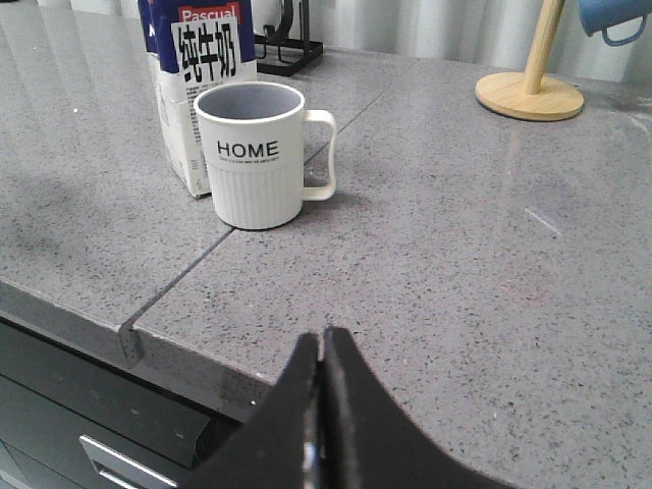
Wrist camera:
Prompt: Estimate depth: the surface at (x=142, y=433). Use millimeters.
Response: Roughly 460 millimeters

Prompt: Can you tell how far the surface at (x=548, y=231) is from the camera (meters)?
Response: Roughly 0.403 meters

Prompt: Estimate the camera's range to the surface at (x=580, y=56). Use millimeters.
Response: Roughly 705 millimeters

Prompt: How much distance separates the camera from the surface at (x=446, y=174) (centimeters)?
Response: Roughly 47.8 centimeters

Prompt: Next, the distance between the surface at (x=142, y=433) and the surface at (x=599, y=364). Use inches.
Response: Roughly 15.0 inches

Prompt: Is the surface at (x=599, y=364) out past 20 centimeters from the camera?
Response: Yes

